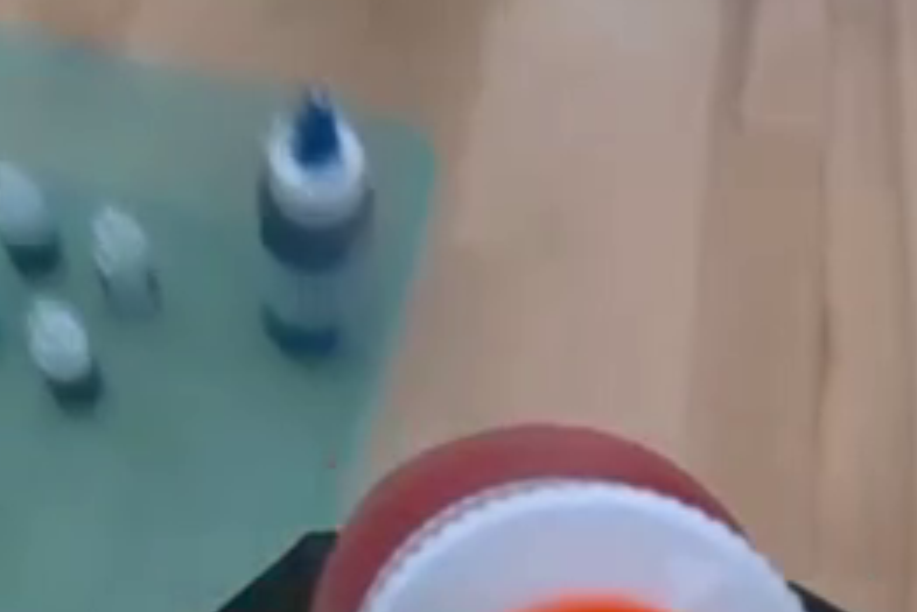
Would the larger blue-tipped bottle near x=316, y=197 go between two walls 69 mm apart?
yes
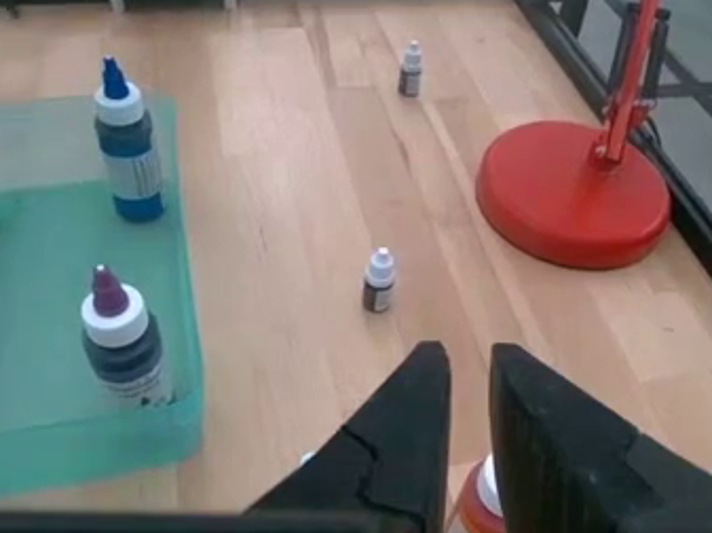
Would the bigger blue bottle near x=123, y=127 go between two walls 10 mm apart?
no
